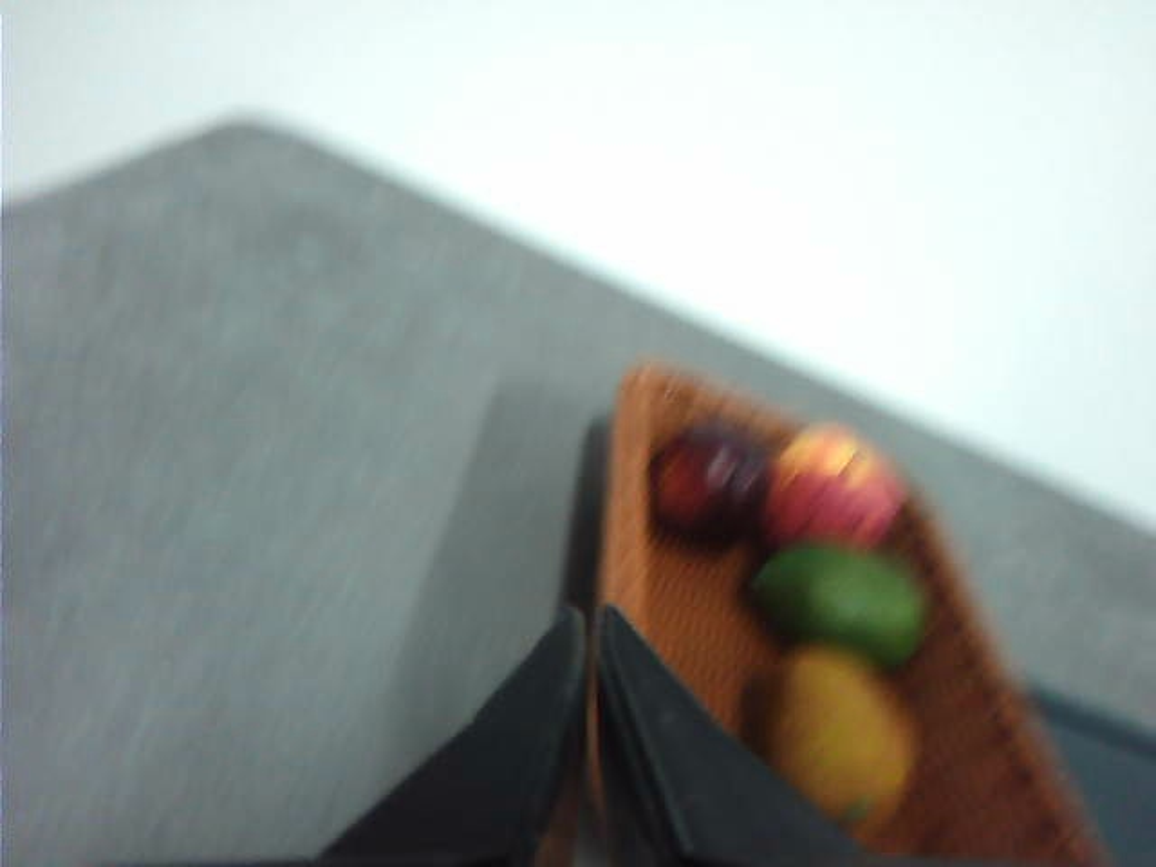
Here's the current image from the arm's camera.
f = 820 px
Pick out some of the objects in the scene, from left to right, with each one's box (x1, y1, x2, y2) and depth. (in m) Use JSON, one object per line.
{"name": "brown wooden tray", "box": [598, 365, 1105, 863], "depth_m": 0.327}
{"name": "dark red plum", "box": [650, 423, 768, 542], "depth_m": 0.397}
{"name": "green avocado", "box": [751, 545, 927, 667], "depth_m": 0.372}
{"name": "yellow fruit", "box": [766, 645, 916, 833], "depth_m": 0.298}

